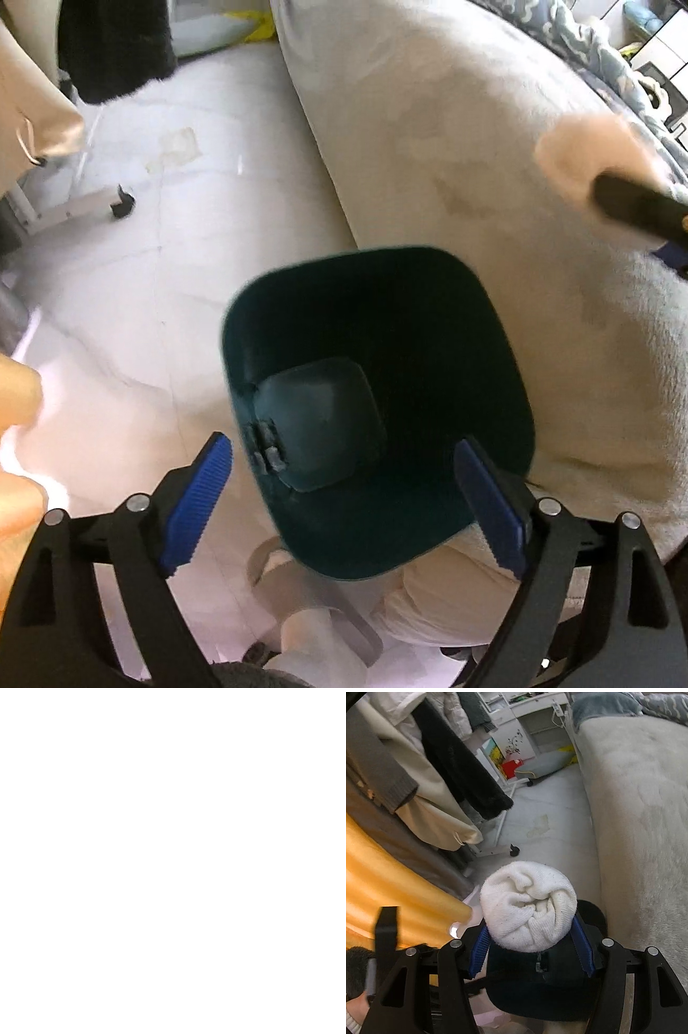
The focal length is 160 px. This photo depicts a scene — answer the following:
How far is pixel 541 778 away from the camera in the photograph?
1109mm

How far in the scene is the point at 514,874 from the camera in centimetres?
10.4

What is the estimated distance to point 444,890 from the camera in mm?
668

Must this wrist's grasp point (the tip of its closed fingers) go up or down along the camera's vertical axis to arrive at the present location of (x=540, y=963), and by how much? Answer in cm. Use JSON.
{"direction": "down", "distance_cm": 26.7}

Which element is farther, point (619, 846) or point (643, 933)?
point (619, 846)

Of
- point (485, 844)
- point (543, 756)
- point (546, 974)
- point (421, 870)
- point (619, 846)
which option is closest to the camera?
point (619, 846)

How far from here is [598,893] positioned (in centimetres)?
49.8

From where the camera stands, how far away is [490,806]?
1.606ft

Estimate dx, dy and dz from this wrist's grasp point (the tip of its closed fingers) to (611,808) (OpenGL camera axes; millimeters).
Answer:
(130, 128, -80)

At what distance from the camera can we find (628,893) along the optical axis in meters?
0.130

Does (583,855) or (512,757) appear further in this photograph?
(512,757)

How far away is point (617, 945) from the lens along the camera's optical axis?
0.061m

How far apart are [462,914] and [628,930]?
0.666 m

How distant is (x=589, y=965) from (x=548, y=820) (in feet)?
2.661

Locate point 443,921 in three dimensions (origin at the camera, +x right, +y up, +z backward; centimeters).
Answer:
(-32.6, -25.0, -62.8)

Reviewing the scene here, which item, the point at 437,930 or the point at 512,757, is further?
the point at 512,757

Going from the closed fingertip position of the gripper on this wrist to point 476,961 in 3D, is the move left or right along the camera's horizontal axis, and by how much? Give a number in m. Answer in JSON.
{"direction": "left", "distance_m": 0.034}

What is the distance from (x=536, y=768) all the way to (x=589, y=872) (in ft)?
2.895

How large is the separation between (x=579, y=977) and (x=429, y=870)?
66.0 cm

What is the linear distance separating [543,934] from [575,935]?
2.1 cm

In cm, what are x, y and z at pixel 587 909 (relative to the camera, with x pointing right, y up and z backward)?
(12.0, -7.8, -24.8)

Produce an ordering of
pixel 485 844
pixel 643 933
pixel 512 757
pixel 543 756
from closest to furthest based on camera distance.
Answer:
pixel 643 933 → pixel 485 844 → pixel 543 756 → pixel 512 757

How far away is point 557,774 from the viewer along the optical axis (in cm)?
105.0

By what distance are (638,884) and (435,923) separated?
0.704m

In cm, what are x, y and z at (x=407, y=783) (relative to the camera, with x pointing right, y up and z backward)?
(-23.8, 16.9, -25.5)

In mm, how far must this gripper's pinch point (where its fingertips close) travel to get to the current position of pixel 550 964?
419

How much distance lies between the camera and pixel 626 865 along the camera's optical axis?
144mm
